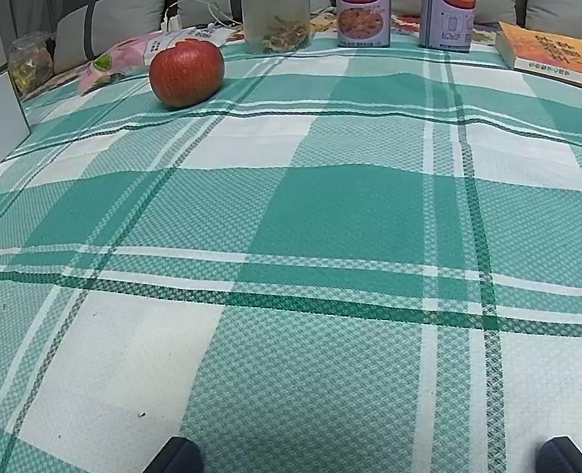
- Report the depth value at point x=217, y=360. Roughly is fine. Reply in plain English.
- Point x=217, y=360 has a depth from the camera of 13 cm.
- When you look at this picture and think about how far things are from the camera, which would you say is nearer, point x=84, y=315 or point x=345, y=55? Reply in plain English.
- From the camera's viewpoint, the closer of point x=84, y=315 and point x=345, y=55 is point x=84, y=315.
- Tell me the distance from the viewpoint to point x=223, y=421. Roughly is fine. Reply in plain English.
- Measured from the camera, point x=223, y=421 is 11 cm away.
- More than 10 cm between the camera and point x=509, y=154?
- Yes
